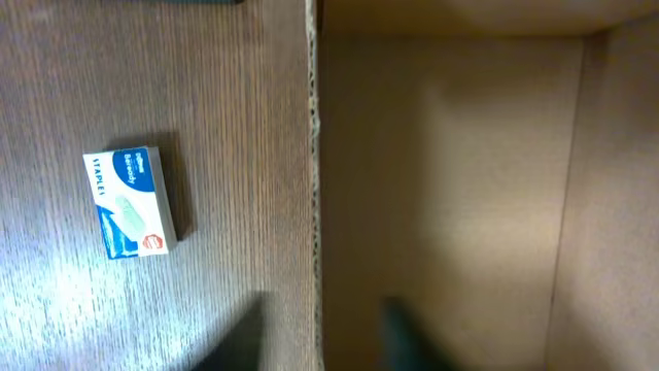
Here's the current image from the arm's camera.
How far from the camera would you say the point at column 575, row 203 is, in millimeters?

It's roughly 171 mm from the lens.

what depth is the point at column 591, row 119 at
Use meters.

0.164 m from the camera.

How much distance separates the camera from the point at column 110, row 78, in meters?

Estimated at 0.160 m.

